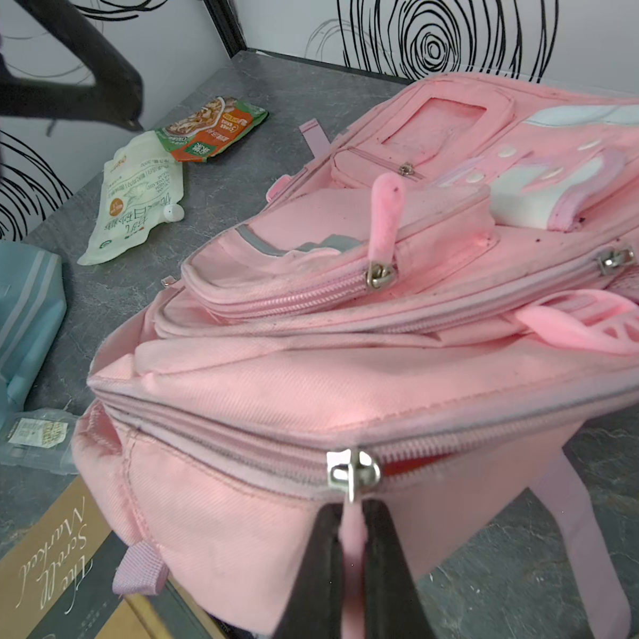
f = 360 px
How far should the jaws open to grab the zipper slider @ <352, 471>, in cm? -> It measures about 1.3 centimetres.
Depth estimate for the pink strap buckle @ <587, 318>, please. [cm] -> About 12.2 centimetres.
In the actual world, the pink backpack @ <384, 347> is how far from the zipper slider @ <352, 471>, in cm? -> About 4.2 centimetres apart.
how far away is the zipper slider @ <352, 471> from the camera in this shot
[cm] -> It's roughly 8.3 centimetres from the lens.
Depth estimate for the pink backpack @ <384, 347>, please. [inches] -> Around 4.5 inches.
